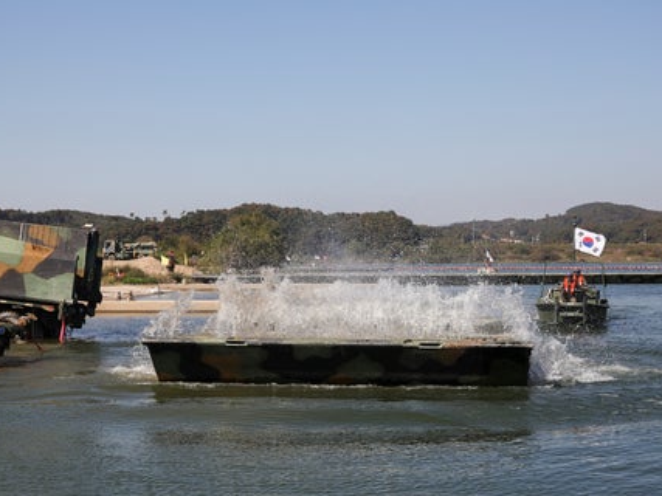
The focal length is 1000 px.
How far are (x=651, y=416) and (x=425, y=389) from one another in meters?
3.61

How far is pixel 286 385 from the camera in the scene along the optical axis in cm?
1725

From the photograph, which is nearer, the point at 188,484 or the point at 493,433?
the point at 188,484

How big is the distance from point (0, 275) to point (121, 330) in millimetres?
6414

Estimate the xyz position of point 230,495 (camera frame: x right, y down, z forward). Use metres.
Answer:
(-1.07, 2.63, 10.54)

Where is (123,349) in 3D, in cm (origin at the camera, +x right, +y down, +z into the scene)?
(-519, 254, 2467)

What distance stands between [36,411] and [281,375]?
4.18 metres

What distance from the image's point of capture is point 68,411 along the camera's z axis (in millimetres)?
15401

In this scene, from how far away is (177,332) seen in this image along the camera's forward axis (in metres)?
18.7

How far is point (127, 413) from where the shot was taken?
50.2 ft

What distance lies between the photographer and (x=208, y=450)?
12763mm

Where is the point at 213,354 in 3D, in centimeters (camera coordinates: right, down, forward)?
(-204, 184, 1718)

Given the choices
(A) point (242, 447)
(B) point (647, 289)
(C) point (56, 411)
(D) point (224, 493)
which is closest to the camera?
(D) point (224, 493)

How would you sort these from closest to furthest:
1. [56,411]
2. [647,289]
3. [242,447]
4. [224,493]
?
[224,493]
[242,447]
[56,411]
[647,289]

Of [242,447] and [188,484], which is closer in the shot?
[188,484]

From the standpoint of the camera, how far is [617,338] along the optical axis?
29.7 metres

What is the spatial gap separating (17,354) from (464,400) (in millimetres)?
11939

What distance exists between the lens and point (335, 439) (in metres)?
13.4

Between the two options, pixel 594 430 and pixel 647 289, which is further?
pixel 647 289

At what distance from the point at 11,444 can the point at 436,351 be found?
704cm

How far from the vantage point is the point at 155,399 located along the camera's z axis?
16464 mm

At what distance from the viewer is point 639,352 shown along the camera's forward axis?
2444cm

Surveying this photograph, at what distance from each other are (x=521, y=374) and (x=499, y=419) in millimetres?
2179
